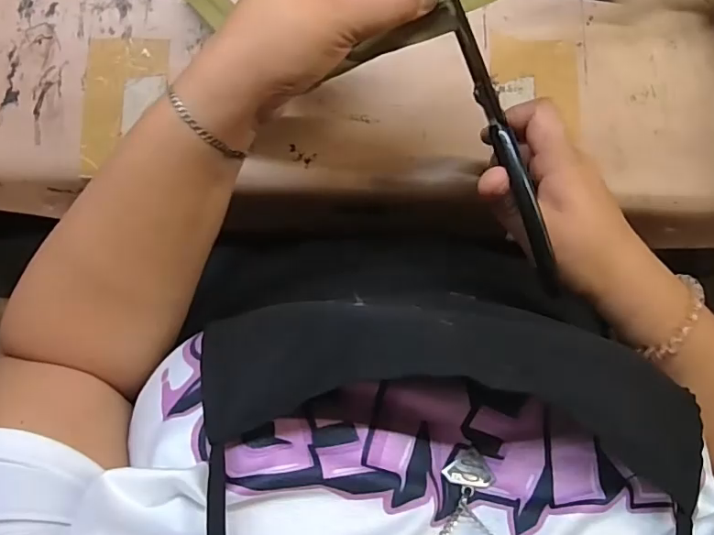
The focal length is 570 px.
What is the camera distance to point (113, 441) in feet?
0.828

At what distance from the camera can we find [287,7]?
0.783 feet

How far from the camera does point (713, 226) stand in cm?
41.9

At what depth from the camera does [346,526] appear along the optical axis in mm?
200

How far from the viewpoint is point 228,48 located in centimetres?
24.3

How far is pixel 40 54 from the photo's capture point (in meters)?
0.393

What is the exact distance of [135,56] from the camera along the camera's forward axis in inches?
15.56

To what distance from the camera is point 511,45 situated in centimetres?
39.3
